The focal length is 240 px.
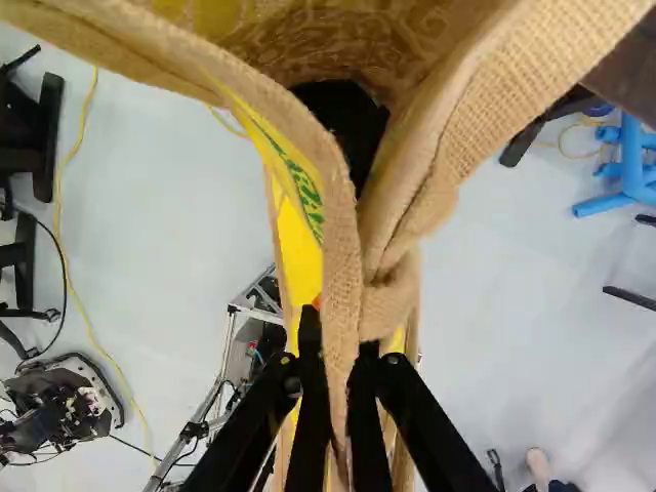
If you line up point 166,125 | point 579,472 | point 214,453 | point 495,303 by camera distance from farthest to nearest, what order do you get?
point 579,472
point 495,303
point 166,125
point 214,453

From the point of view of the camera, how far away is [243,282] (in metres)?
1.240

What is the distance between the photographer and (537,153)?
1016 millimetres

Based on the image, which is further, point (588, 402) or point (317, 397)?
point (588, 402)

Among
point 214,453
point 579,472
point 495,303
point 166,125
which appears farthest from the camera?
point 579,472

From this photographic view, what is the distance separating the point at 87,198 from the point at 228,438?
1.638 meters

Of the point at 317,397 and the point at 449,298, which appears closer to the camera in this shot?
the point at 317,397

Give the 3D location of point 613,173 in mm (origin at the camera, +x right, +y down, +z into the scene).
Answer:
(1142, -337, 975)

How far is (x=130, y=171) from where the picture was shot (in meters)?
1.132

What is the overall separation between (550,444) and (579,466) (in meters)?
0.315

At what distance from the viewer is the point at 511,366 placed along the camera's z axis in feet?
4.244

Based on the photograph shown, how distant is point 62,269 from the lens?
127.8 centimetres

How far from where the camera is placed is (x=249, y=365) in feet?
2.570

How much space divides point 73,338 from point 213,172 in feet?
4.396

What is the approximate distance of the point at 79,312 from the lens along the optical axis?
134.1 centimetres

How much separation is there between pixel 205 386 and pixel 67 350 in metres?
0.875

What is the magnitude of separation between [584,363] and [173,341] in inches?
87.71

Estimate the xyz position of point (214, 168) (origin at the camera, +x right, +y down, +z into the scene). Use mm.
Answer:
(-555, -393, 1108)

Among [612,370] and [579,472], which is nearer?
[612,370]

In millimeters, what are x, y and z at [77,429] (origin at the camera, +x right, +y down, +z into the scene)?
(-1487, 1000, 1334)

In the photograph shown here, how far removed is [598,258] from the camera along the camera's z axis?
1118 mm

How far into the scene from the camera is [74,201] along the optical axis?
117.8cm

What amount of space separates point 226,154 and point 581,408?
7.581 feet
